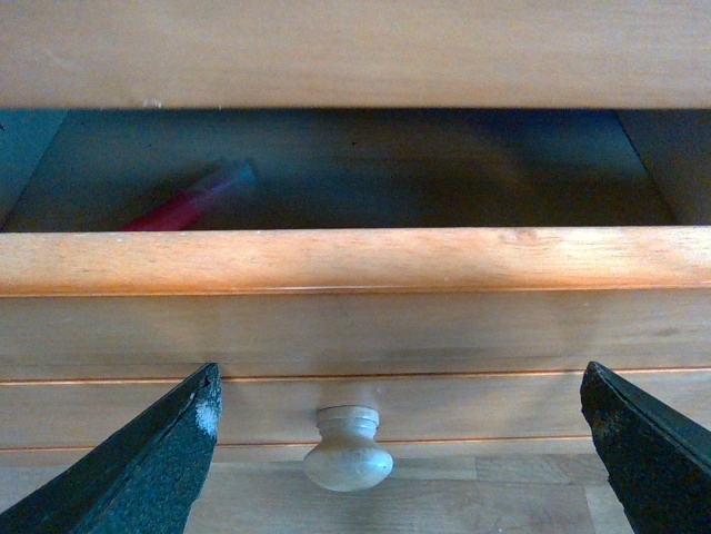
> Pixel column 623, row 386 and pixel column 386, row 165: which one is nearer to the camera?
Pixel column 623, row 386
> Pixel column 603, row 297 and pixel column 49, row 151: which one is nearer to the camera?
Pixel column 603, row 297
> What's the range from the camera to pixel column 376, row 73?
8.7 cm
> Pixel column 386, row 165 is how far from pixel column 376, row 73?
15.1 cm
> What's the range from the camera to pixel column 227, row 354?
9.2 cm
